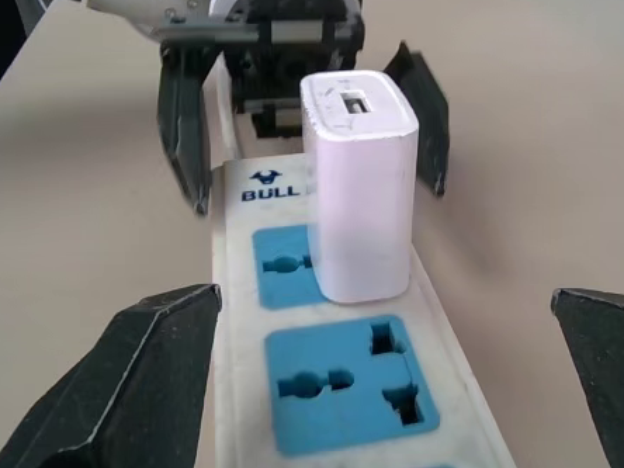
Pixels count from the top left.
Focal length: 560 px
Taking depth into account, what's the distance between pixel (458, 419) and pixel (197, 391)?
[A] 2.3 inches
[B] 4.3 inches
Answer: A
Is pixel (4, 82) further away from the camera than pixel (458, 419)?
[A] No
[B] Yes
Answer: B
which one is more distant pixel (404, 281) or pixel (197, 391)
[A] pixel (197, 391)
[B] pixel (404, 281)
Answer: B
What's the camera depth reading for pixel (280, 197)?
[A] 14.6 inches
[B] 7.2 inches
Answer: B
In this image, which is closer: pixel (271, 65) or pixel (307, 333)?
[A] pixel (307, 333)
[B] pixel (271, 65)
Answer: A
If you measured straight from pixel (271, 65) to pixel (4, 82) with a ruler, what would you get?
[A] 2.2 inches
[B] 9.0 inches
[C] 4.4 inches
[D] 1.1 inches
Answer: B
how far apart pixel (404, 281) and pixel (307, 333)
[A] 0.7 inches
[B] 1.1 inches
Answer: B
